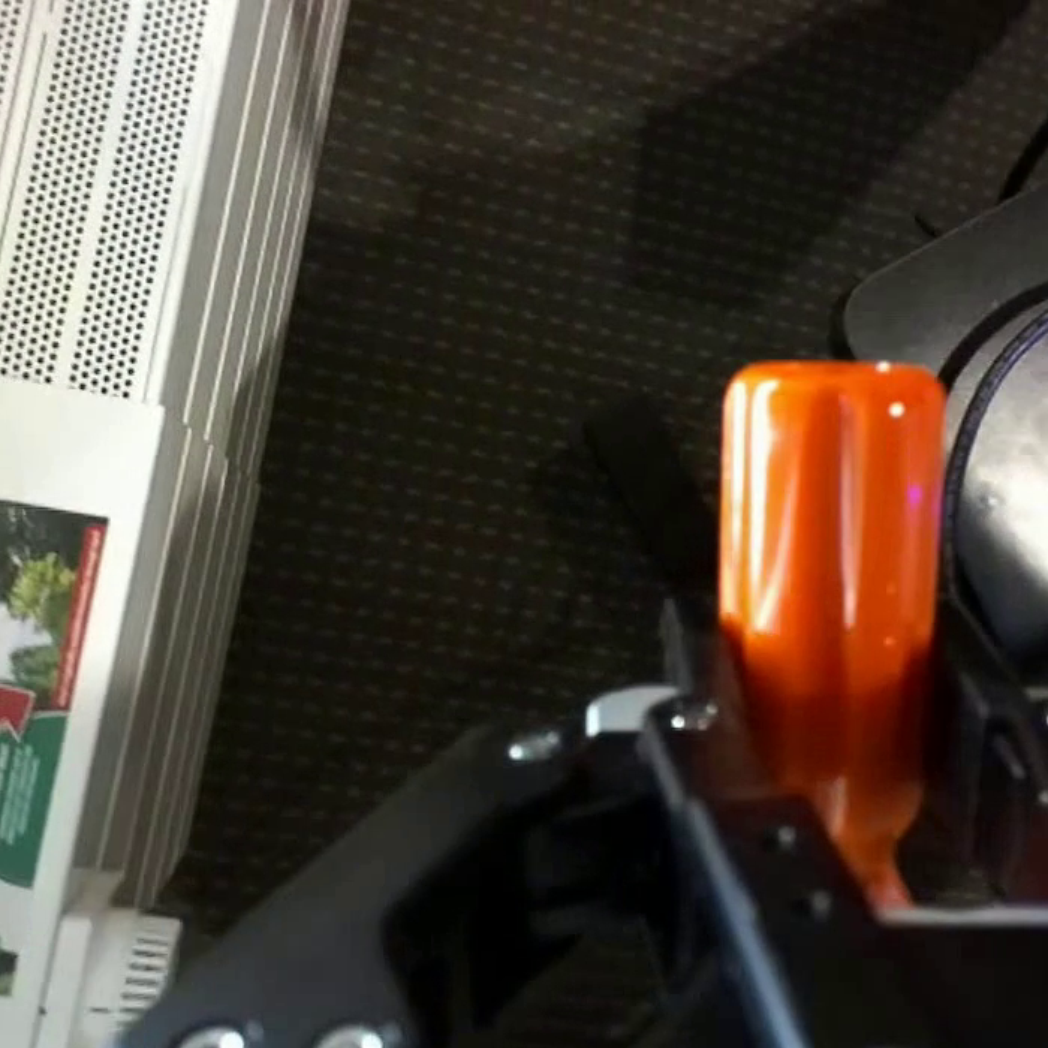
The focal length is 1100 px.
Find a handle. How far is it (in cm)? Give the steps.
Location: (831, 539)
Edges: (724, 632), (933, 636)
Size in pixels = √((933 − 724)² + (636 − 632)²) = 209 px
True size ≈ 2.8 cm
Depth = focal length × true size ÷ size in pixels = 1100 × 2.8 ÷ 209 = 14.7 cm
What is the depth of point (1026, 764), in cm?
12.5
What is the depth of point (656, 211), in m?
1.164
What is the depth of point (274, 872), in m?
1.050
